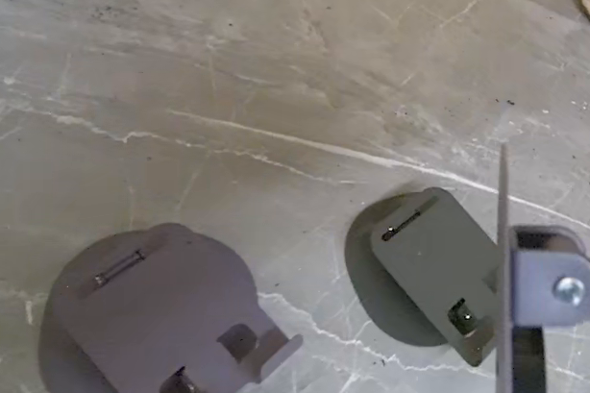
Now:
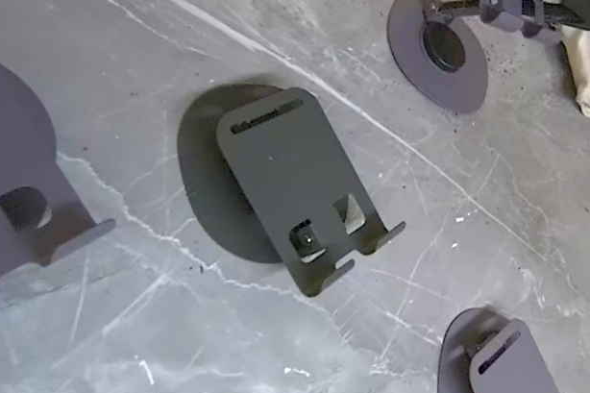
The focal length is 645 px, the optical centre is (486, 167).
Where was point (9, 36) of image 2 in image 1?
[210, 213]
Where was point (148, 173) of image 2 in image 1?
[327, 292]
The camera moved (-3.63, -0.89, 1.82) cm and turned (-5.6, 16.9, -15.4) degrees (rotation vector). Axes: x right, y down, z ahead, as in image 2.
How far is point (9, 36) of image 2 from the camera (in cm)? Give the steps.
Same point in image 1: (210, 213)
Lens distortion: small, but non-square pixels can throw off triangulation
Estimated depth ≈ 24.2 cm
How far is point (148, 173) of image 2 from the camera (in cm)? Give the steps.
Same point in image 1: (327, 292)
Lens distortion: small, but non-square pixels can throw off triangulation
Estimated depth ≈ 26.2 cm
